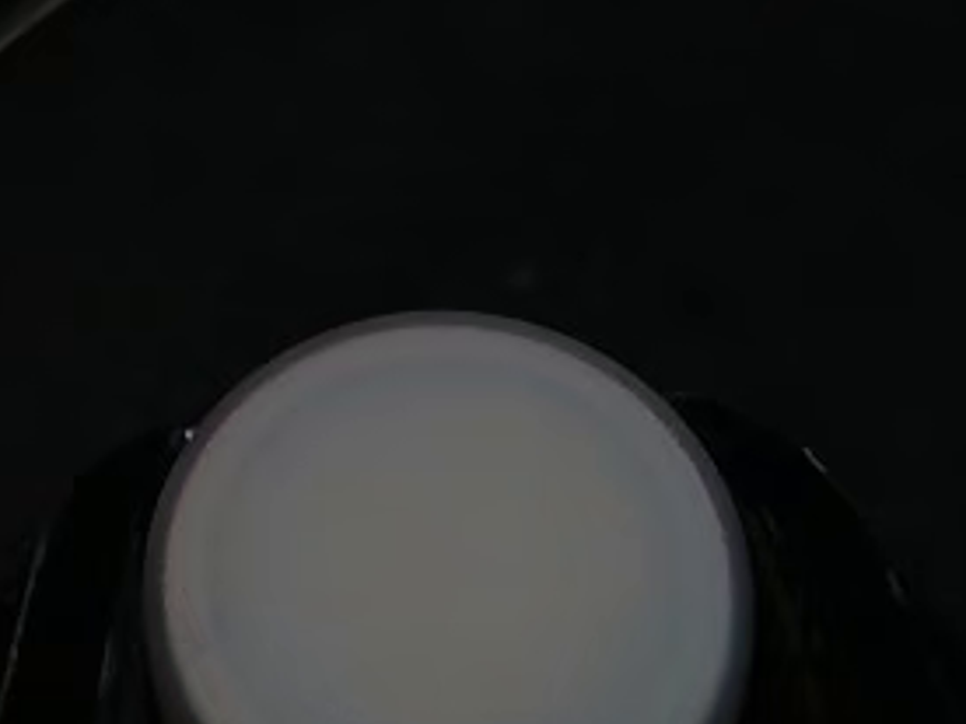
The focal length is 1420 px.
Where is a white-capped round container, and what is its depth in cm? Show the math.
Pixel: (449, 571)
Edge pixels: (155, 675), (743, 675)
Span in pixels = 743 - 155 = 588 px
True span ≈ 3.0 cm
Depth = focal length * true span / span in pixels = 1420 * 3.0 / 588 = 7.2 cm
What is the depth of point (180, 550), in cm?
7.6
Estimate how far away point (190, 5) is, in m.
0.732
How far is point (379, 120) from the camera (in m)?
0.718
